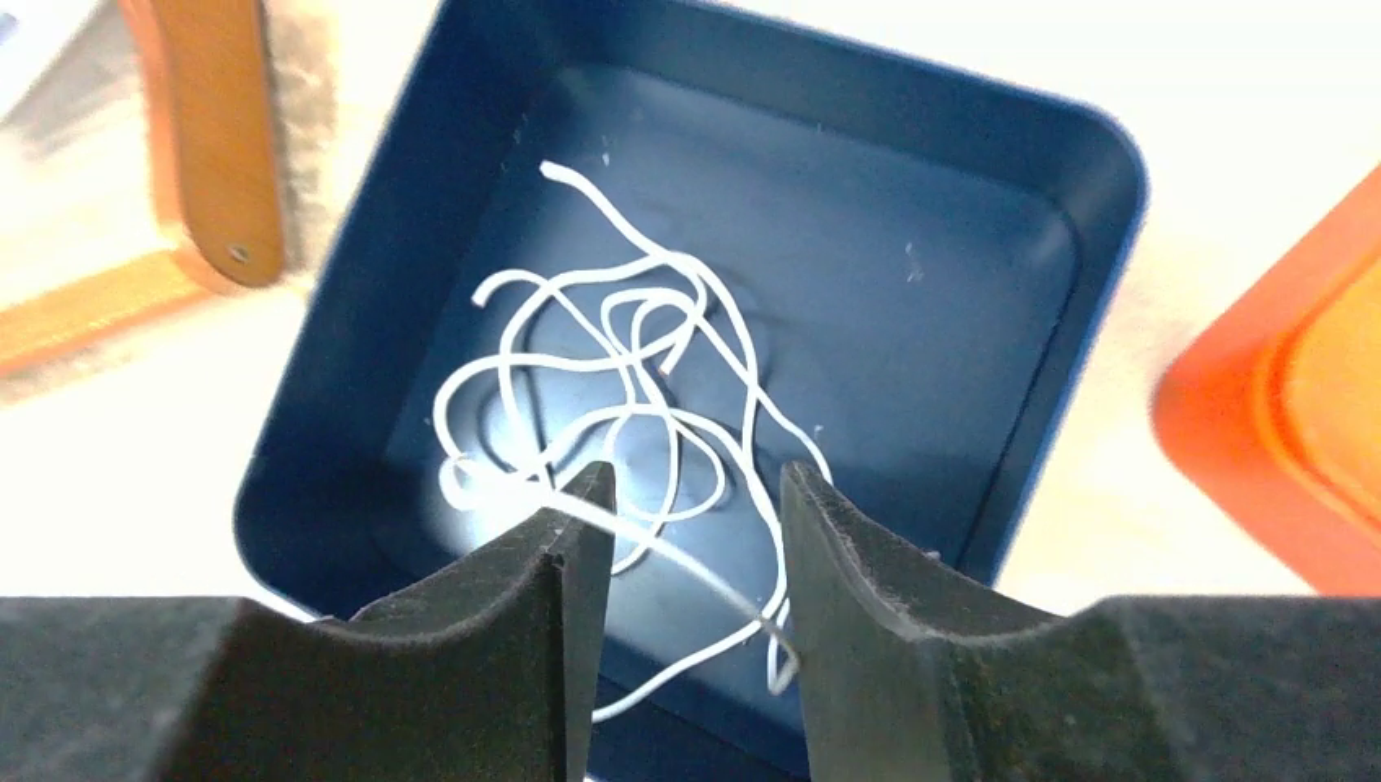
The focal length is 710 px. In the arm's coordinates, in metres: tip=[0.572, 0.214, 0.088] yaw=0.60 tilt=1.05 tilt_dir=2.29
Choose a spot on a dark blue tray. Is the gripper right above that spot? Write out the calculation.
Dark blue tray: at (904, 199)
Where the gripper would land: (744, 483)
Offset right in the picture ≈ 0.050 m
Offset up in the picture ≈ 0.085 m
Picture right, in the arm's axes = (cos(yaw), sin(yaw)) = (cos(0.60), sin(0.60)) = (0.825, 0.565)
Picture up, in the arm's axes = (-sin(yaw), cos(yaw)) = (-0.565, 0.825)
Move = offset right × picture right + offset up × picture up = 0.050 × (0.825, 0.565) + 0.085 × (-0.565, 0.825) = (-0.007, 0.098) m
Goal = tip + move = (0.572, 0.214) + (-0.007, 0.098) = (0.565, 0.312) m
Distance to move = √((-0.007)² + 0.098²) = 0.098 m
Lined up (within 0.02 m)? 0.098 ≥ 0.02, so no
